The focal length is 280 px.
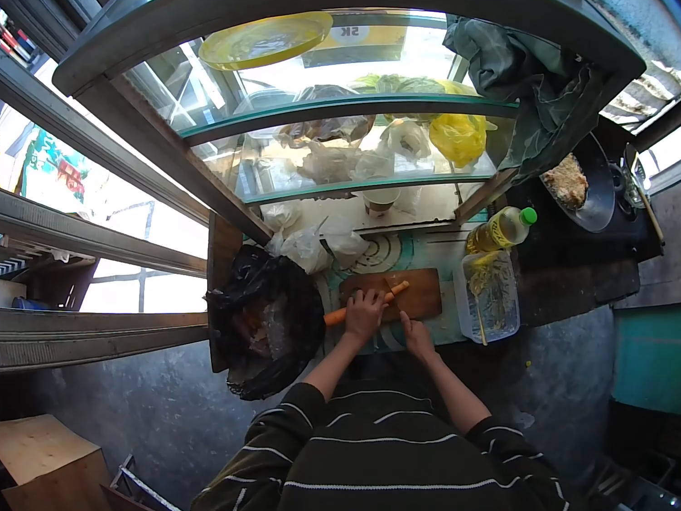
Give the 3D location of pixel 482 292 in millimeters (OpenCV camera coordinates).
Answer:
(352, 90, 624)

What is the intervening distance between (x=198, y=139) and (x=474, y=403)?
20.91 inches

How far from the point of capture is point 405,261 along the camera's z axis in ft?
2.133

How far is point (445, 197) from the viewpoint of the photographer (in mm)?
637

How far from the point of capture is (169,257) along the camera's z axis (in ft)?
1.371

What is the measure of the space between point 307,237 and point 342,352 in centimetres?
22.3

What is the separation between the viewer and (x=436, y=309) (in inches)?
24.34

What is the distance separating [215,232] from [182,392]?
4.378ft

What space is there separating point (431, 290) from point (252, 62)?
57.7 cm

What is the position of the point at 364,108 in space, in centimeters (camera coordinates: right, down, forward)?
(2.4, -14.6, 24.9)

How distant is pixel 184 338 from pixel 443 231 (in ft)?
2.012

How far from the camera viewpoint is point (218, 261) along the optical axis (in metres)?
0.527

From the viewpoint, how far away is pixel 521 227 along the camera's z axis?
46.0 centimetres

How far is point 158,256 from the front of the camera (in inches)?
14.92

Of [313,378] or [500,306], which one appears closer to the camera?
[313,378]

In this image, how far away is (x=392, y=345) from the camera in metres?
0.623

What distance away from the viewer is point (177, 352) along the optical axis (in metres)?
1.333

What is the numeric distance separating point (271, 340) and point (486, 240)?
501mm

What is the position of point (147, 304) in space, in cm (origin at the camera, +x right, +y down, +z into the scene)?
(-121.6, 29.8, 143.4)
